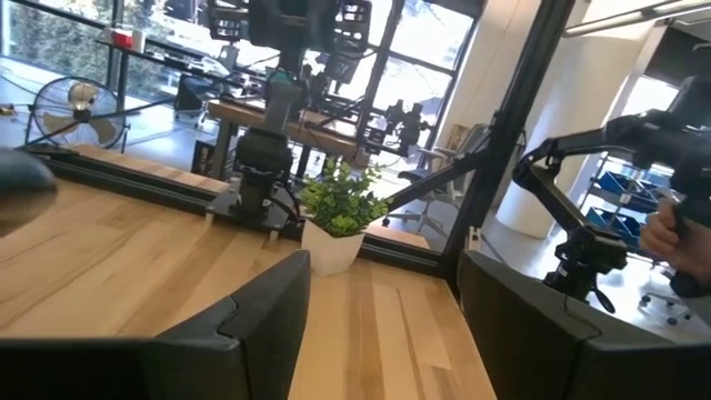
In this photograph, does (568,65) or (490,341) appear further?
(568,65)

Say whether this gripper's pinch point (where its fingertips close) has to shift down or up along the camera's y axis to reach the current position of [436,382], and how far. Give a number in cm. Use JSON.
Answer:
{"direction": "down", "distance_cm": 17.6}

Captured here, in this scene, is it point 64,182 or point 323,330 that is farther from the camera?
point 64,182

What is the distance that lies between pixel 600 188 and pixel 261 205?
4132 millimetres

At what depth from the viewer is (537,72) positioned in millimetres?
536

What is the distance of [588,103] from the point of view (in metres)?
3.45

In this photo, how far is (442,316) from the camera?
0.52m

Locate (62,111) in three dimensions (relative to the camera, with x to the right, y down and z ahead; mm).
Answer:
(-2235, -697, 2694)

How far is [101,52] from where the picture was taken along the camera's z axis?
3689 mm

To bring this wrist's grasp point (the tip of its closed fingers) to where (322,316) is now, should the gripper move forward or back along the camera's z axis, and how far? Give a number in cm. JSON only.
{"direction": "forward", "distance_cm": 33.1}

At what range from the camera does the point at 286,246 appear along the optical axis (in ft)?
1.93

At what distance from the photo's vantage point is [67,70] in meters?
3.72

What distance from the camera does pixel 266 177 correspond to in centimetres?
58.0

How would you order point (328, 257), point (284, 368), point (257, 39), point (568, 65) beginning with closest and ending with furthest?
point (284, 368) → point (257, 39) → point (328, 257) → point (568, 65)

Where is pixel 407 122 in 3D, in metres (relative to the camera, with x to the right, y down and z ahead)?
(0.275, -0.452, 2.012)

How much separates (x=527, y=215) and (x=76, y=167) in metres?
3.82

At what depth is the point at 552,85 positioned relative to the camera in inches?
137.07

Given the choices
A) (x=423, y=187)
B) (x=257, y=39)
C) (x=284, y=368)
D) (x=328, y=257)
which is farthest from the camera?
(x=423, y=187)

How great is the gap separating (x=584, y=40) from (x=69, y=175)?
4134 mm

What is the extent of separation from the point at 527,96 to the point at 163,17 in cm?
416.5

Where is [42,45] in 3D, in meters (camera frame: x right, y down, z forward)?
(-3.230, -1.626, 3.651)

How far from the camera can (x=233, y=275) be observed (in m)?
0.47

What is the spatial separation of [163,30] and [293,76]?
13.101 feet

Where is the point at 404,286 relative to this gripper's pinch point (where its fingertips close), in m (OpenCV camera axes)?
(0.066, 0.114, 0.470)

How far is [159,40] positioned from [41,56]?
1235 mm

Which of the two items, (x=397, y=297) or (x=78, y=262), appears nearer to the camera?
(x=78, y=262)

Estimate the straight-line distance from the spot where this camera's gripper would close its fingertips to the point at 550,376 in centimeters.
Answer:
5.3
